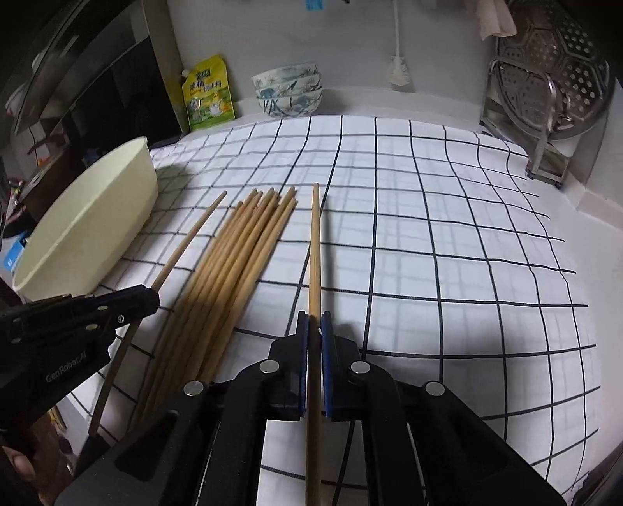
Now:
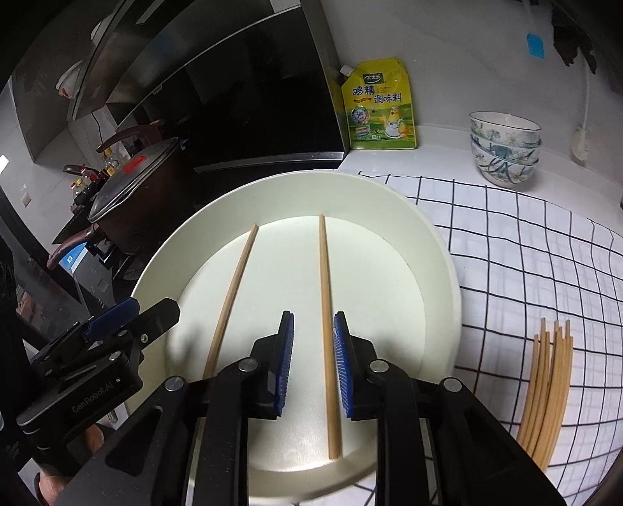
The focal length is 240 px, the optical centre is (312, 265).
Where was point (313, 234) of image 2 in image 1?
hidden
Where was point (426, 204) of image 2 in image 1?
[204, 150]
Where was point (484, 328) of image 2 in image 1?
[194, 207]
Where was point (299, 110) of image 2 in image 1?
[152, 110]
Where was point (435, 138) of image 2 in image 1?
[254, 108]
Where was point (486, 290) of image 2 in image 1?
[210, 186]
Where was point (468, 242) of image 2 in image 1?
[218, 162]
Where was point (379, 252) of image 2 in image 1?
hidden
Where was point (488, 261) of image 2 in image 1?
[225, 169]
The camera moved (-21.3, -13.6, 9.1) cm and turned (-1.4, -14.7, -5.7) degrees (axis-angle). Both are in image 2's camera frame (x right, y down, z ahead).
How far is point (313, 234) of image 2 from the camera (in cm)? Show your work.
In image 1: hidden, so can't triangulate
Estimated depth ≈ 26.0 cm
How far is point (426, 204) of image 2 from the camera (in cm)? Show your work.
In image 1: (204, 150)
Lens distortion: too large to triangulate
Estimated depth ≈ 27.1 cm
